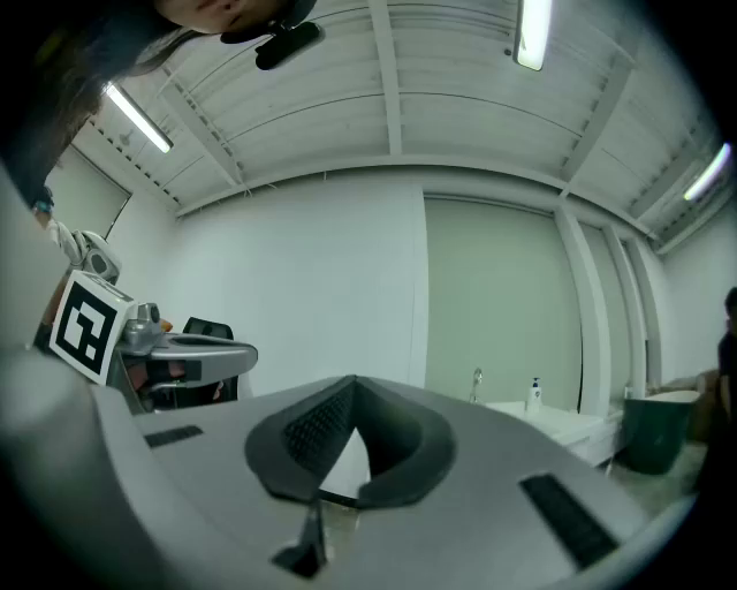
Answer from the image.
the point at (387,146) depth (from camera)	126.7cm
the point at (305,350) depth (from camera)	106.1cm
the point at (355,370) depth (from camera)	97.2cm
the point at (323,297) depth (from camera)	115.1cm
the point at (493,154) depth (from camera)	114.1cm
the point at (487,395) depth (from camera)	92.1cm
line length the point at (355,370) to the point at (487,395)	90.4cm
